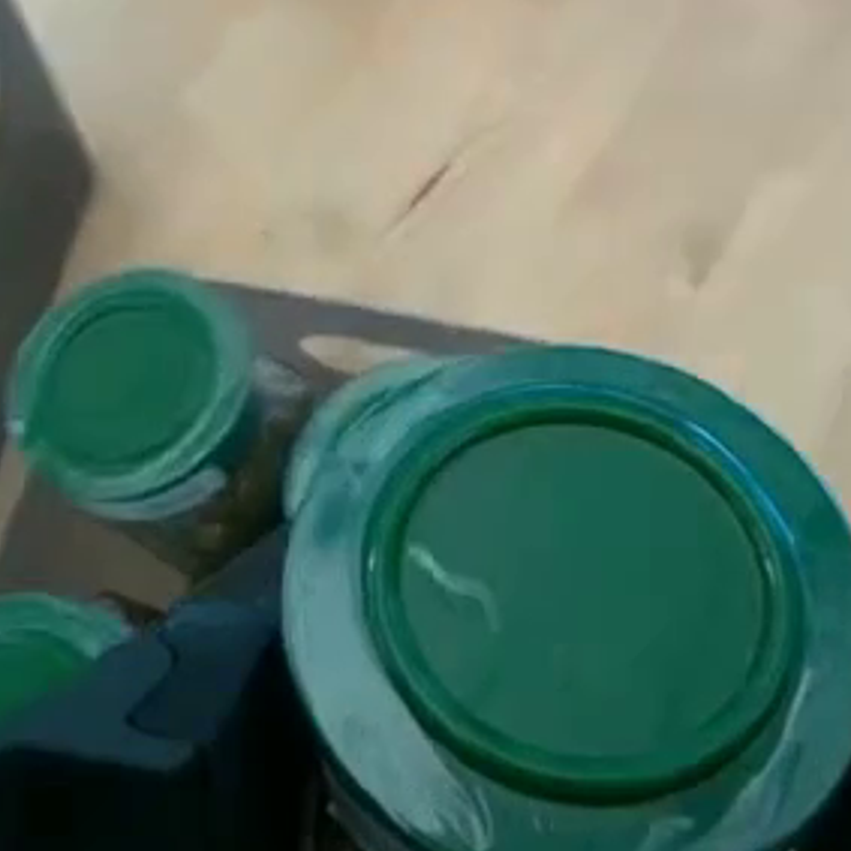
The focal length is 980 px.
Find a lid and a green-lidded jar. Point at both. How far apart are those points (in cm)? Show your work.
Lid: pixel (130, 383), depth ~ 16.7 cm
Green-lidded jar: pixel (578, 593), depth ~ 7.1 cm
Gap across the image ~ 6.3 cm
Depth gap = 16.7 - 7.1 = 9.6 cm
Total distance = sqrt(gap across the image**2 + depth gap**2) = sqrt(6.3**2 + 9.6**2) = 11.5 cm
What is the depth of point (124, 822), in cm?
4.9
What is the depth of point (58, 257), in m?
0.314
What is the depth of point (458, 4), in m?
0.339
